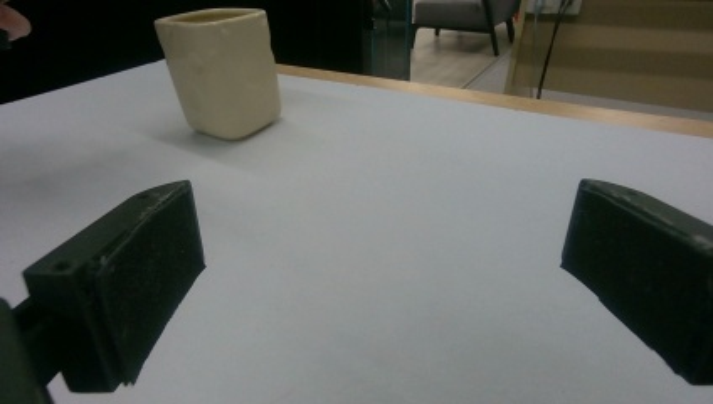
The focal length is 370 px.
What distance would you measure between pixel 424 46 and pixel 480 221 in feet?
11.729

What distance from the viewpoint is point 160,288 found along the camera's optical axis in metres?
0.072

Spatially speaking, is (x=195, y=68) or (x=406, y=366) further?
(x=195, y=68)

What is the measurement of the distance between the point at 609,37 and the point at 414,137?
1276 millimetres

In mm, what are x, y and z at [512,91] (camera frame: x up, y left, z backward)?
(454, -645, -1503)

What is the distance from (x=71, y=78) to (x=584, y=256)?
1.202 meters

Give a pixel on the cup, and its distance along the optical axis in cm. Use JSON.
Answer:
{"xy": [222, 71], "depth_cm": 31.8}

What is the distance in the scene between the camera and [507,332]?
0.569ft

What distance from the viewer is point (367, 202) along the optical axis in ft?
0.879

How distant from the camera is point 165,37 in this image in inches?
12.63

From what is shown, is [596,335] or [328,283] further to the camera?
[328,283]

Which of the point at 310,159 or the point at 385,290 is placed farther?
the point at 310,159

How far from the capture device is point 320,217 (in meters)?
0.256

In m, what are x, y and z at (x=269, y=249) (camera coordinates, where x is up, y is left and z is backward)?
(-0.031, 0.055, -0.232)

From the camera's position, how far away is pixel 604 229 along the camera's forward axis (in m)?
0.078

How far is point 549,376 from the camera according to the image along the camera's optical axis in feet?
0.507

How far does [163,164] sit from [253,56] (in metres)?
0.128

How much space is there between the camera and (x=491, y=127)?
0.359 meters
